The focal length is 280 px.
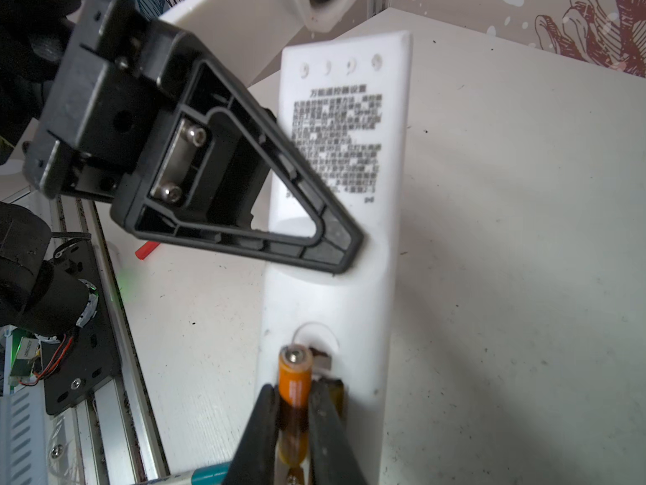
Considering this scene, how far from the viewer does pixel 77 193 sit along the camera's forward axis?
9.2cm

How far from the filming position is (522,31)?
52.0 cm

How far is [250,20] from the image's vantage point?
0.112m

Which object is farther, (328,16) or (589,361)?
(589,361)

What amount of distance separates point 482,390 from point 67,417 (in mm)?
374

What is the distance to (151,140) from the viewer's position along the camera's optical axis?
0.304 feet

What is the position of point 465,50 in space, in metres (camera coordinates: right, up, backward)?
(0.242, 0.311, -0.508)

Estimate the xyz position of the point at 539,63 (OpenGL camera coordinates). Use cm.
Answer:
(32.6, 25.6, -46.3)

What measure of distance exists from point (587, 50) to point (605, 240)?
1.156ft

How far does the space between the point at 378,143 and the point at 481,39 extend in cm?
57.8

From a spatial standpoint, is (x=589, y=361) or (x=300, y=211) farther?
(x=589, y=361)

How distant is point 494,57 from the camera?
0.486 meters

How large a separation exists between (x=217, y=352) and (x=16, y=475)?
198mm

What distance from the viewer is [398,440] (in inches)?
9.02

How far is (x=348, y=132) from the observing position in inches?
3.90

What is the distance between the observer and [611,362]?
248mm

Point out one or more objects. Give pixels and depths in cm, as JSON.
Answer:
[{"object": "slim white plastic remote", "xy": [367, 259], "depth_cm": 9.6}, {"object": "small orange cylindrical battery", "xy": [295, 372], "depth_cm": 8.3}]

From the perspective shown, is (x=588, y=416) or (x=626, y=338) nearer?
(x=588, y=416)
